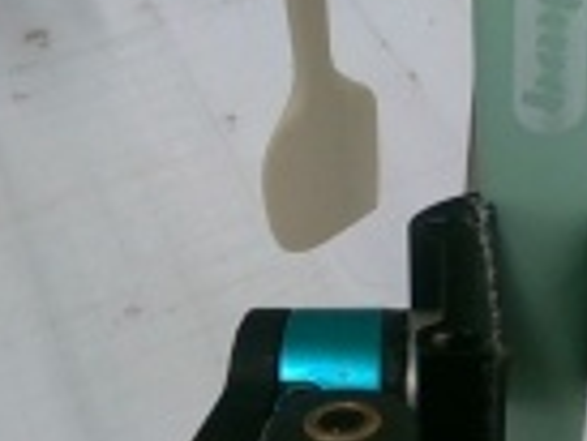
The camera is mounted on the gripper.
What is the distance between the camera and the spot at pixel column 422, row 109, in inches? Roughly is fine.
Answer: Approximately 23 inches
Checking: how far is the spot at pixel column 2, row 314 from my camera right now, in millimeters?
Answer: Approximately 522 millimeters
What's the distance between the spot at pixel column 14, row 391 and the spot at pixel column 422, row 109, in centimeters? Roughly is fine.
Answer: Approximately 28 centimeters
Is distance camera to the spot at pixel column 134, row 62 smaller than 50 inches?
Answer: Yep
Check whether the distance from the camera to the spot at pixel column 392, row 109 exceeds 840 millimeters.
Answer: Nope
